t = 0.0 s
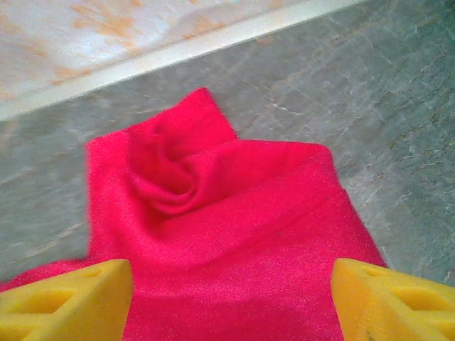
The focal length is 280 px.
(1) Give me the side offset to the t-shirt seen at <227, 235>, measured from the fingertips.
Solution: Left 0.1 in.
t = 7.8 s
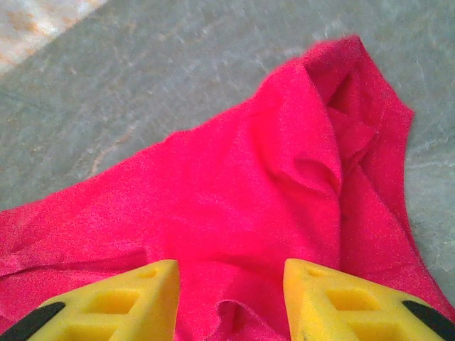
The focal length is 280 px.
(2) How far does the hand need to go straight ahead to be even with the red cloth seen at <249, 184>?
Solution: Roughly 4.6 in.
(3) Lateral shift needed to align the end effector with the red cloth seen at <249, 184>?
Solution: Right 0.5 in.
